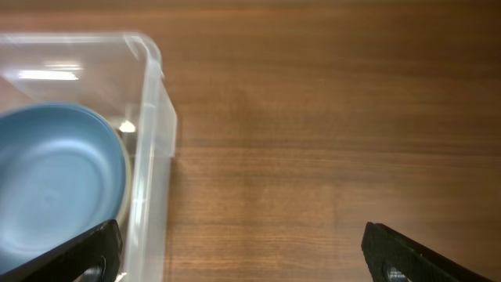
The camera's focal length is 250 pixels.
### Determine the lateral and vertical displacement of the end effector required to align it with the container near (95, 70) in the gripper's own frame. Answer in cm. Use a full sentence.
Aligning the claw with the container near (95, 70) in the end effector's frame takes 16.9 centimeters to the left and 2.6 centimeters up.

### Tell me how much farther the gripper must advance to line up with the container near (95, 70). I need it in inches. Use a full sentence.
Depth-wise, along the approach, the container near (95, 70) lies in front of the fingers by 8.2 inches.

